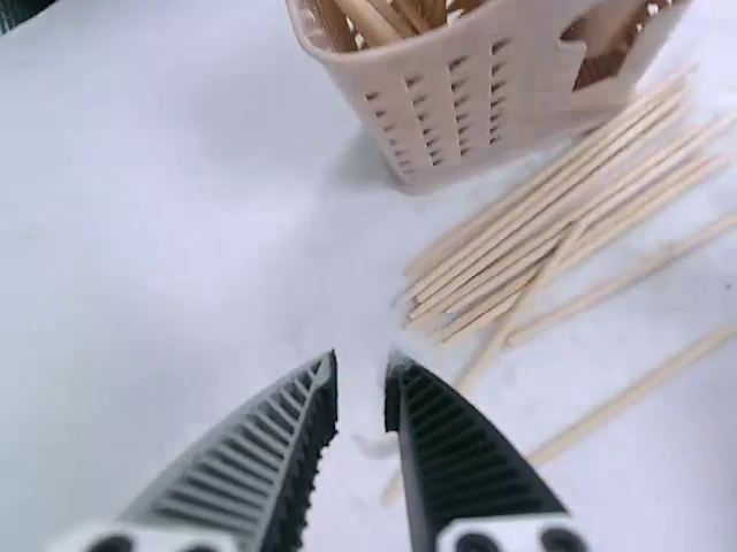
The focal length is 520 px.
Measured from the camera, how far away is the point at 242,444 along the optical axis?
0.316ft

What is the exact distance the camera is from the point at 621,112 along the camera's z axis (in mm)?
279

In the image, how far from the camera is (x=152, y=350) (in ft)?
1.08

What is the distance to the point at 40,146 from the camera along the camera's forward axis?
364mm

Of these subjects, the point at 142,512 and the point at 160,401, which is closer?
the point at 142,512

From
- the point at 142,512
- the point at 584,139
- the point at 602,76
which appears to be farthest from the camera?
the point at 584,139

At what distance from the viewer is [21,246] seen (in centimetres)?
35.9

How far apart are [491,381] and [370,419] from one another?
2.80 inches

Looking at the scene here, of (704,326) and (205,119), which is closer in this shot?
(704,326)

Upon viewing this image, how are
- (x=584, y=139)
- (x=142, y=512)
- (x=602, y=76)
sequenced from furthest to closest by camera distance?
(x=584, y=139) → (x=602, y=76) → (x=142, y=512)

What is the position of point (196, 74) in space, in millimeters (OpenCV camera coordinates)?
(-112, -133, 341)

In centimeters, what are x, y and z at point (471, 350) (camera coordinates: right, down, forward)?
(5.7, 4.0, 28.6)

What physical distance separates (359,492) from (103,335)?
192 mm

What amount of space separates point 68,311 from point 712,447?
1.257 feet

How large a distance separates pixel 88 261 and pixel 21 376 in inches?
3.57

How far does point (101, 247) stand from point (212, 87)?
0.418ft

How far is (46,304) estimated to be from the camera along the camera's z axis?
350 mm

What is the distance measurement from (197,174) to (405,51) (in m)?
0.21

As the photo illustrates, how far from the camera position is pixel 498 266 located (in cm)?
28.5

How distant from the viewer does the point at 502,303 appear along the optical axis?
0.931 feet

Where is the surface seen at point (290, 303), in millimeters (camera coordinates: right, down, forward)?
(-46, 15, 311)

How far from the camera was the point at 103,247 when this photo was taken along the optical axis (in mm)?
344

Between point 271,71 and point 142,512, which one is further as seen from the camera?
point 271,71
